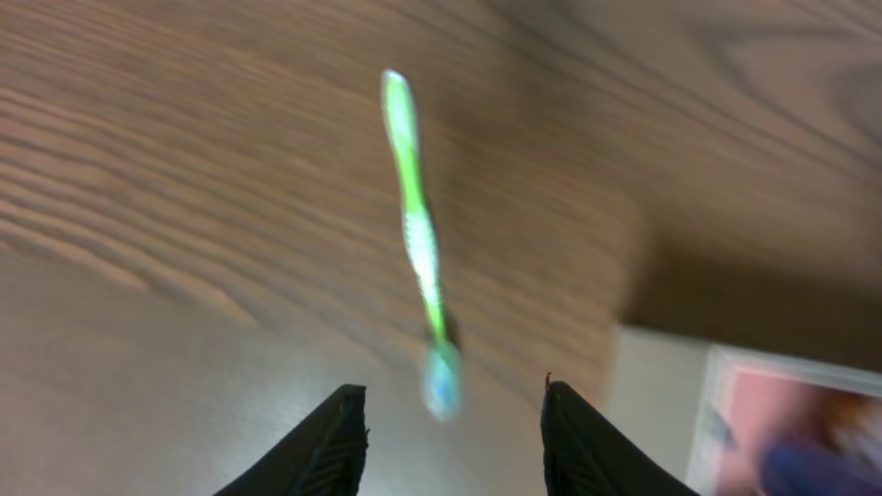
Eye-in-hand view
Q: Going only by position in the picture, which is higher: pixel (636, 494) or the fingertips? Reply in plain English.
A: In the picture, the fingertips appear higher than pixel (636, 494).
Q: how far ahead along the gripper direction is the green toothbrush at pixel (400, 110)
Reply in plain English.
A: Roughly 191 mm.
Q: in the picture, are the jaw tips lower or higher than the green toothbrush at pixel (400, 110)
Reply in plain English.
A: In the picture, the jaw tips appear lower than the green toothbrush at pixel (400, 110).
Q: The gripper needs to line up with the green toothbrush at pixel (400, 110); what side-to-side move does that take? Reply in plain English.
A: Looks like 25 mm left.
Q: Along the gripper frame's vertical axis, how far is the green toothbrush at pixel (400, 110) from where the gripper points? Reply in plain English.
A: Nudge it 31 mm up.
